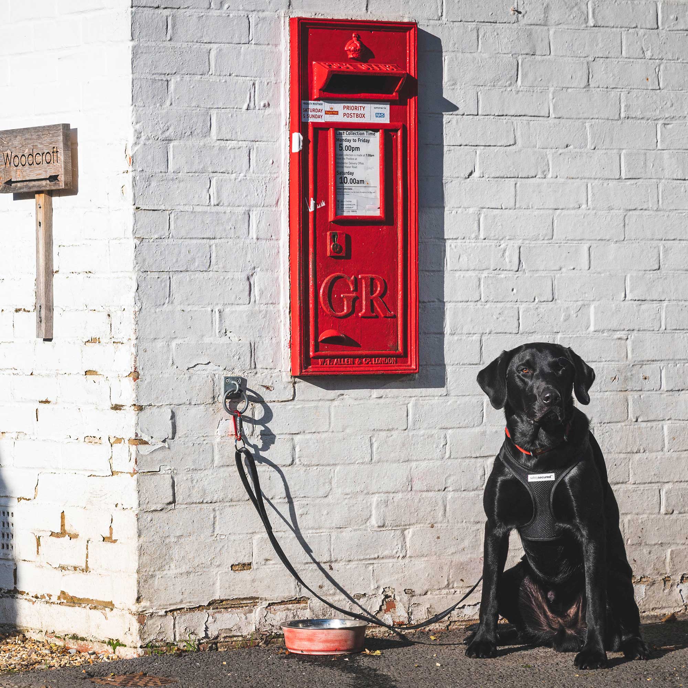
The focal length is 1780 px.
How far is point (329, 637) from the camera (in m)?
8.133
